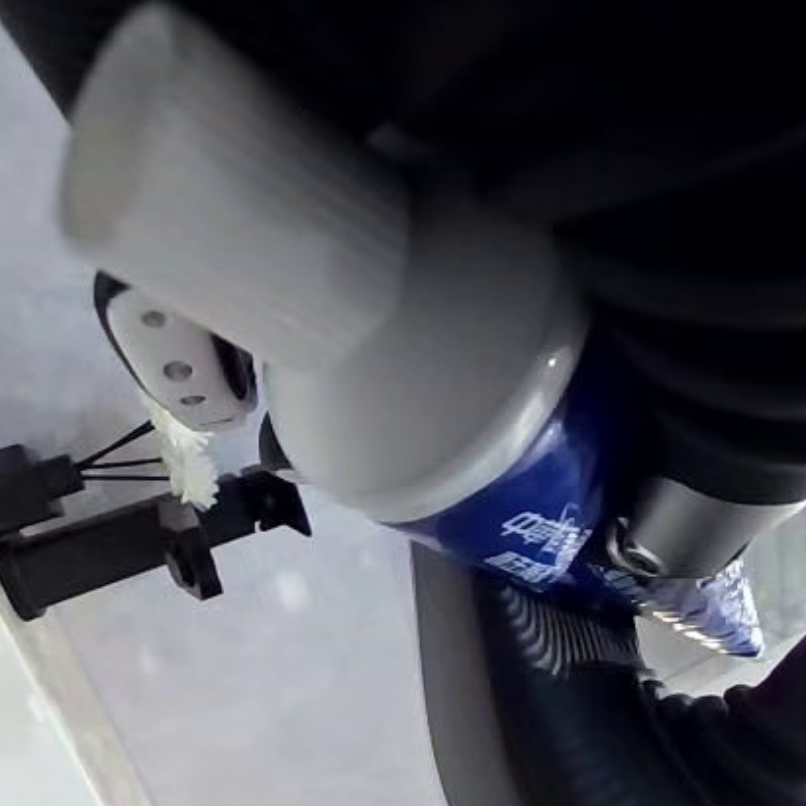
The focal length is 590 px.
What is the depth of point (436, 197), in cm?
6.1
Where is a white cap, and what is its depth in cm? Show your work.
Pixel: (206, 191)
Endpoints: (174, 305), (292, 101)
Size in pixels = sqrt((292 - 174)**2 + (305 - 101)**2) = 236 px
Actual size ~ 2.2 cm
Depth = focal length * actual size / size in pixels = 590 * 2.2 / 236 = 5.5 cm
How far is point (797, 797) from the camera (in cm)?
14.5
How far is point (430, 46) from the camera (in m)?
0.049
